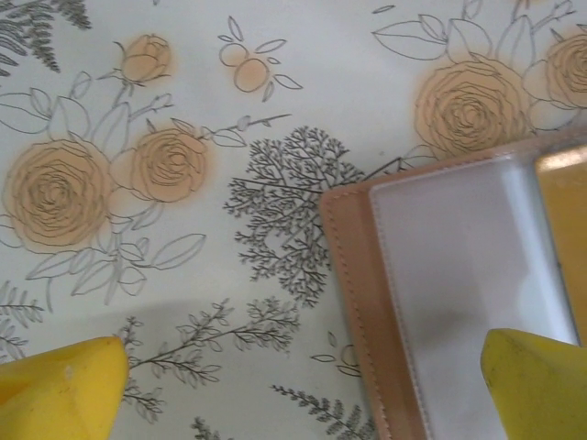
The side of the gripper that the card holder at [445, 256] is on is the right.
The gripper's vertical error to the card holder at [445, 256], expressed in its own frame, is 1.0 centimetres up.
